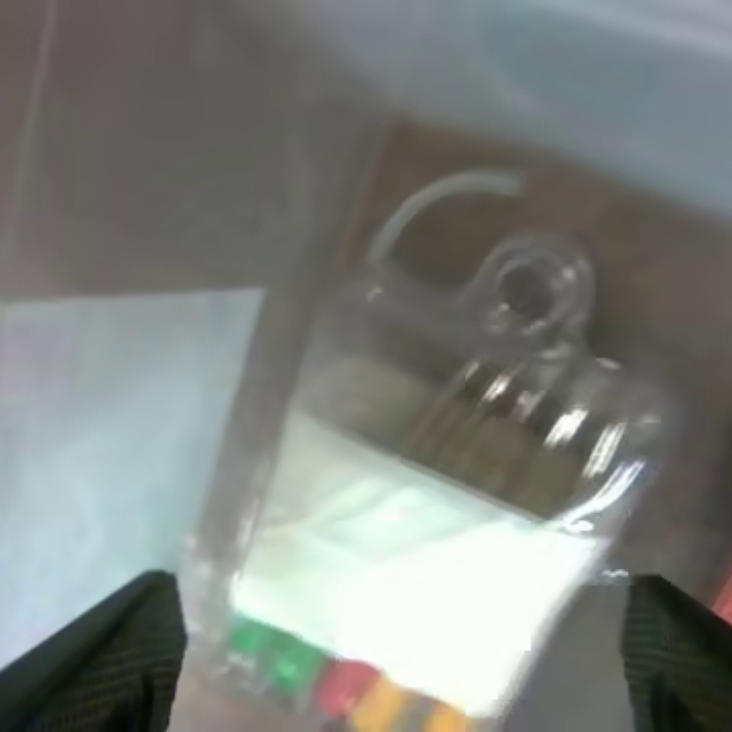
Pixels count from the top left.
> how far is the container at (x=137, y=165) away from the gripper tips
That's about 14.1 cm.
